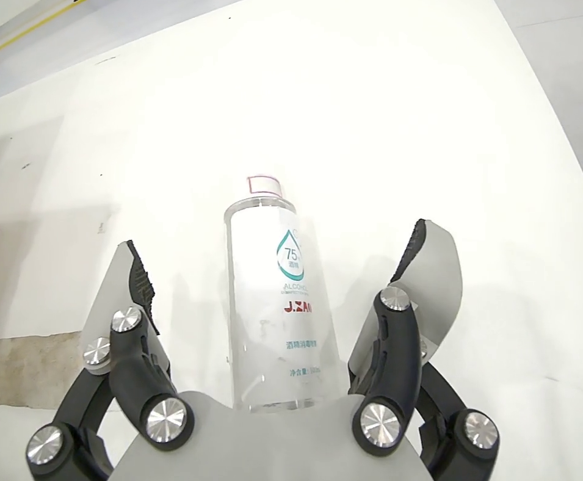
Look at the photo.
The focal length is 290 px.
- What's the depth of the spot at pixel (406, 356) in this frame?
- The depth is 74 mm.
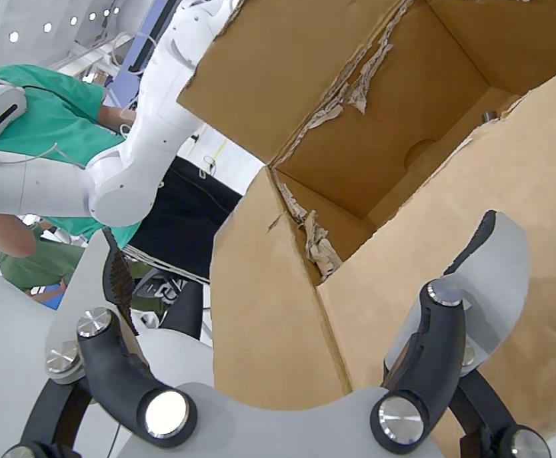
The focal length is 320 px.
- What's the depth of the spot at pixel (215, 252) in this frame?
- The depth is 365 mm.
